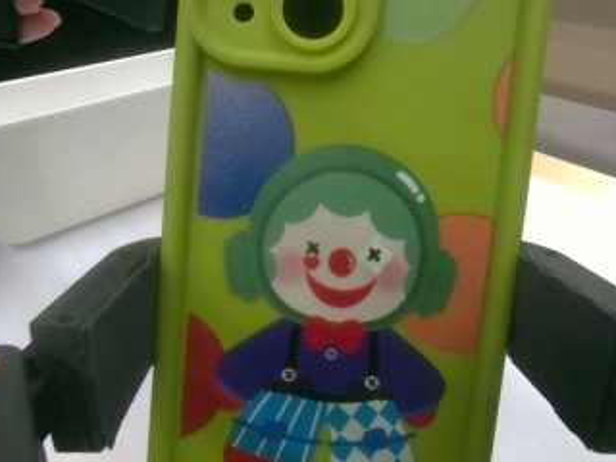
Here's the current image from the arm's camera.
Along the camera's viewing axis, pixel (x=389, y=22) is 7 cm out.
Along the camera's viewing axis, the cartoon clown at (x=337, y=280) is 8 cm out.
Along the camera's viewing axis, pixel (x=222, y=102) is 8 cm out.
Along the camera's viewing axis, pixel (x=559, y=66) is 142 cm out.
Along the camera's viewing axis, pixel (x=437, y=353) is 8 cm out.
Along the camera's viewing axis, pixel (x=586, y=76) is 138 cm out.
